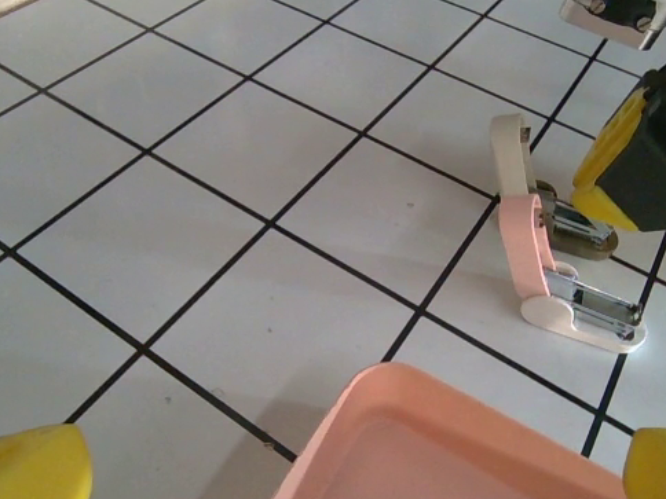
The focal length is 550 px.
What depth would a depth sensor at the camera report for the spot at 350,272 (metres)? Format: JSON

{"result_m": 0.301}

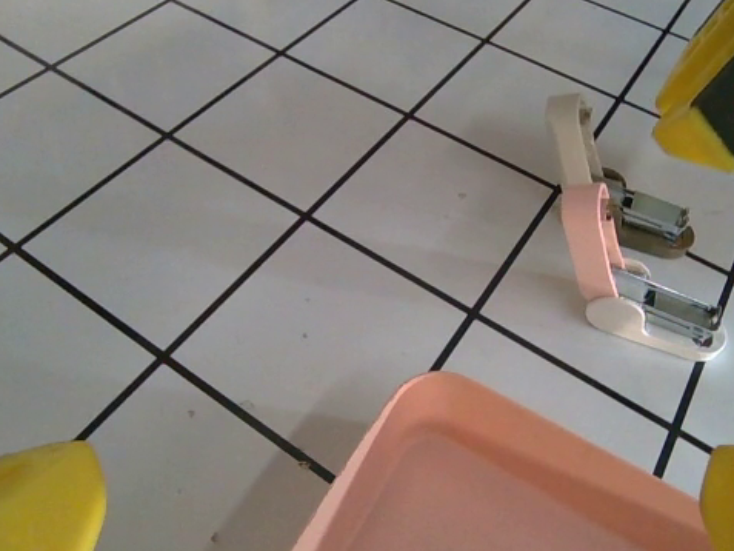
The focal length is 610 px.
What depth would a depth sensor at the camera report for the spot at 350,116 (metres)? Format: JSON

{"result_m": 0.364}

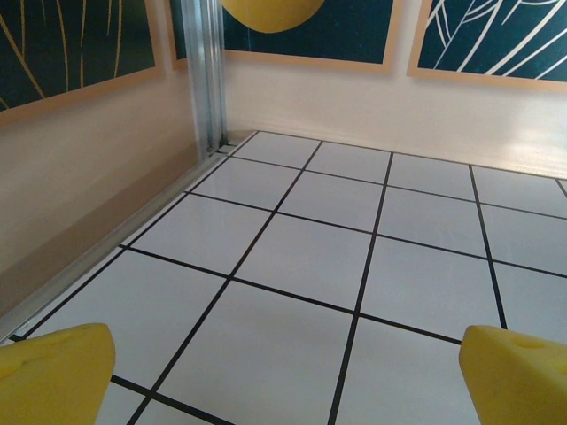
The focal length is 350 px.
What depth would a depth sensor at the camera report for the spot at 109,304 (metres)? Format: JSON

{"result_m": 0.251}

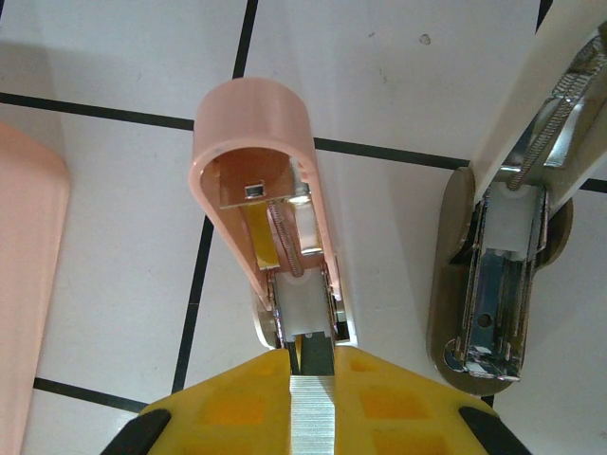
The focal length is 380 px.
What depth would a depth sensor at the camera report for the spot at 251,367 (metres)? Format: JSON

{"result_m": 0.080}

